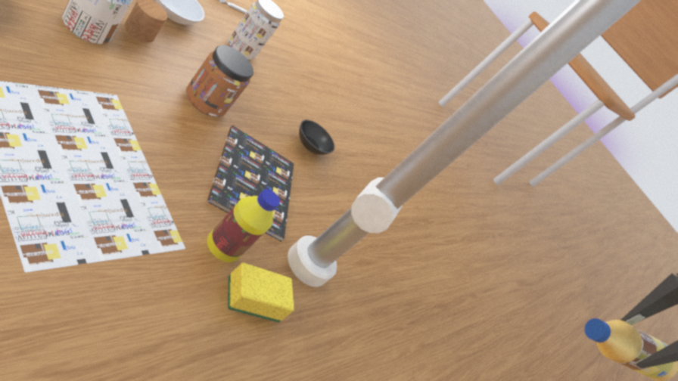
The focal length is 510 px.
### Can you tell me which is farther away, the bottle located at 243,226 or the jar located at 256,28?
jar

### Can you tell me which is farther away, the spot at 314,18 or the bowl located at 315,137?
spot at 314,18

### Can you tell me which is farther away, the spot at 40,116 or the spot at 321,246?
spot at 321,246

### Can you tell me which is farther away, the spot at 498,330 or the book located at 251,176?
spot at 498,330

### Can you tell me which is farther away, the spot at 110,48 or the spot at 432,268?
spot at 432,268

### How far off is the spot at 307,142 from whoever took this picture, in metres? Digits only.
1.080

